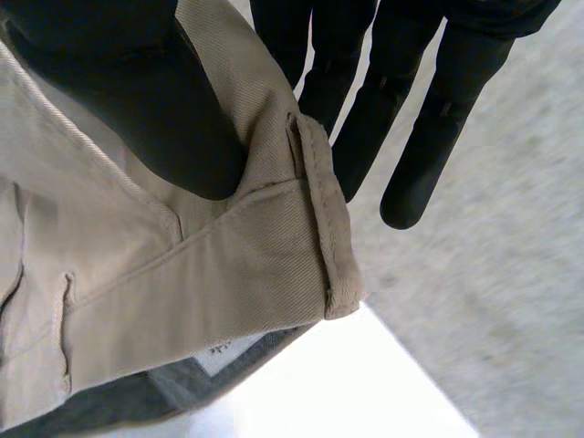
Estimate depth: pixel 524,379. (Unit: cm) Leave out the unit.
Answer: 57.1
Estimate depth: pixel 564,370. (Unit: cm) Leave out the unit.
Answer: 54.1
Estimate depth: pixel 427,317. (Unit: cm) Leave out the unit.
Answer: 65.1
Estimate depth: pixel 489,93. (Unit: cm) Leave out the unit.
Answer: 57.3
